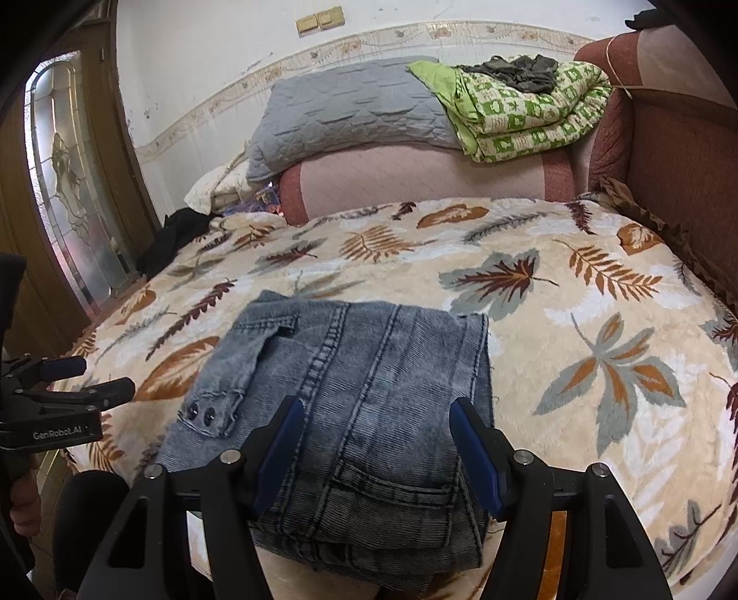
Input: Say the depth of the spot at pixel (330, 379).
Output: Close to 175 mm.
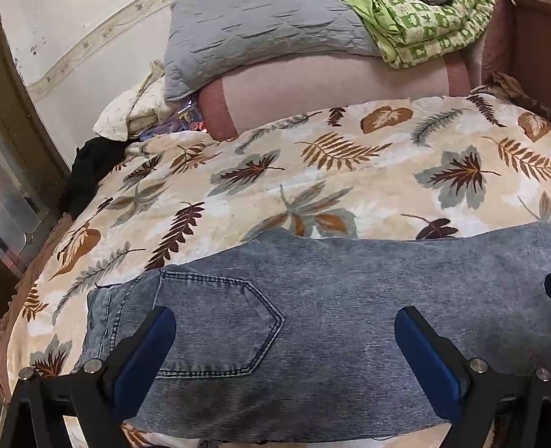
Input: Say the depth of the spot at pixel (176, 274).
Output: Close to 280 mm.
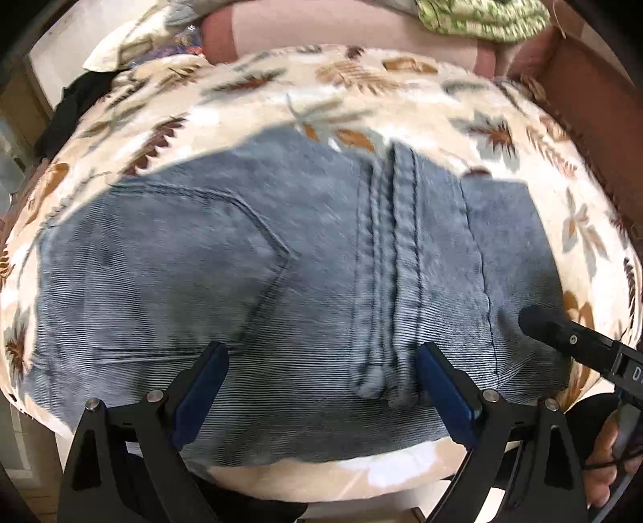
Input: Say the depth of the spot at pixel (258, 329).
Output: Close to 124 mm.
